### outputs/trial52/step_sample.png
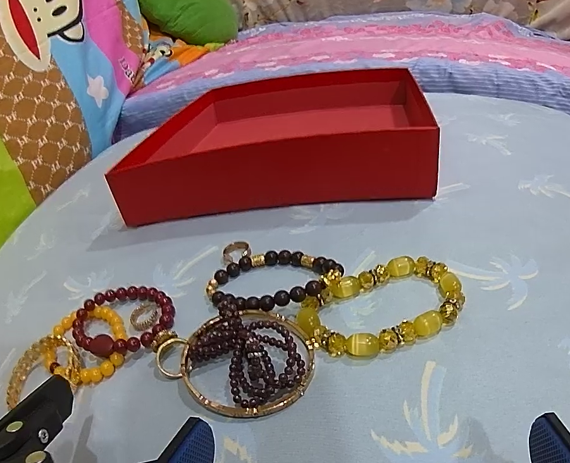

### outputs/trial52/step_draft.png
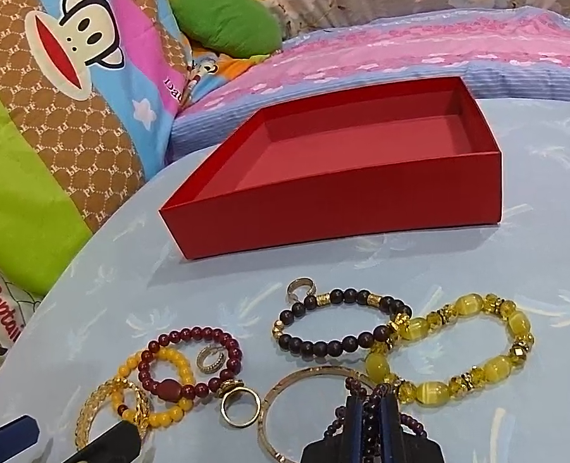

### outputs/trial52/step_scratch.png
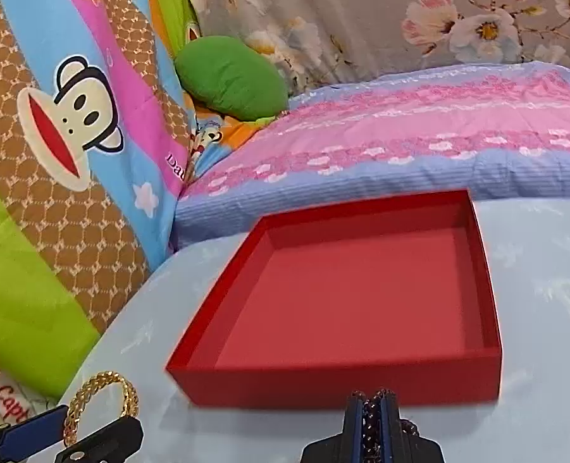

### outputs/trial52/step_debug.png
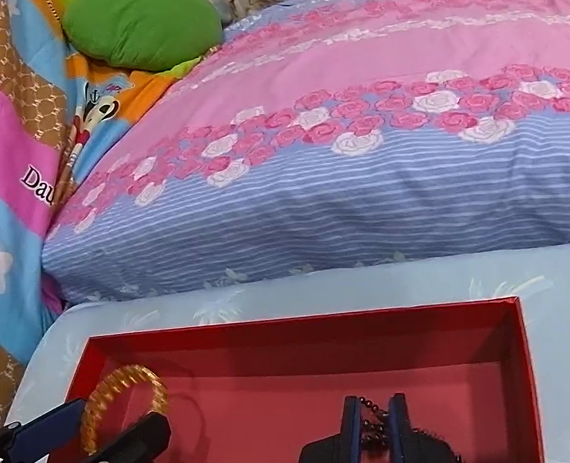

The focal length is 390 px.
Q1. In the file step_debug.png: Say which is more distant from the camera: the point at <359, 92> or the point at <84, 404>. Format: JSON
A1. {"answer": "point at <359, 92>"}

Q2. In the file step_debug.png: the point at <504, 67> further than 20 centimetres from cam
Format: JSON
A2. {"answer": true}

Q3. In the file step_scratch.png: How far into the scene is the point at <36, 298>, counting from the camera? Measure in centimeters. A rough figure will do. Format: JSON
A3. {"answer_cm": 41}

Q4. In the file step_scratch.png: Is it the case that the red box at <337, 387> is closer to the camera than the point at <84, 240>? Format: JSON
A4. {"answer": true}

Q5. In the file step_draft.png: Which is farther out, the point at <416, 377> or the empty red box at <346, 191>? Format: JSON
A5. {"answer": "empty red box at <346, 191>"}

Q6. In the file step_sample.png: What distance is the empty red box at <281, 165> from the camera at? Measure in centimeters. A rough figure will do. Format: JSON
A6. {"answer_cm": 25}

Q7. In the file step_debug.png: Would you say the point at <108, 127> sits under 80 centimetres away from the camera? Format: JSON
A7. {"answer": true}

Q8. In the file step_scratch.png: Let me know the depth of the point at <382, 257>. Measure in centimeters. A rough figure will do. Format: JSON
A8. {"answer_cm": 40}

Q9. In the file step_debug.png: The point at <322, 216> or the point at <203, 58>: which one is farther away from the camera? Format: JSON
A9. {"answer": "point at <203, 58>"}

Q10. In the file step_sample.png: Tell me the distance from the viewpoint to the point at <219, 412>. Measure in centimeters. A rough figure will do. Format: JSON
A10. {"answer_cm": 15}

